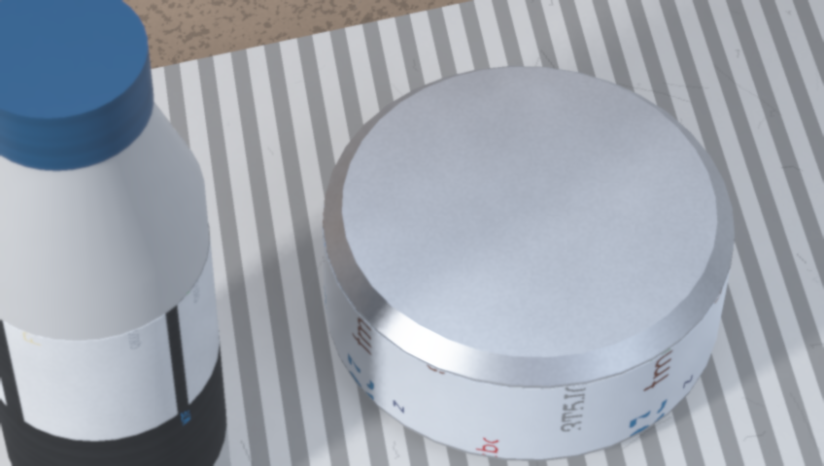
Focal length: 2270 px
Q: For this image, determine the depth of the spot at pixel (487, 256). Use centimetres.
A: Roughly 45.7cm.
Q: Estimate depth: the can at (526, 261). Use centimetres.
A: Roughly 45.7cm.
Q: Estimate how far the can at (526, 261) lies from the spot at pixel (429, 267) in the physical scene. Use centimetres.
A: Roughly 2.0cm.
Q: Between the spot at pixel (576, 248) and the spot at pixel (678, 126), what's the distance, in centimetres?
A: Roughly 4.1cm.
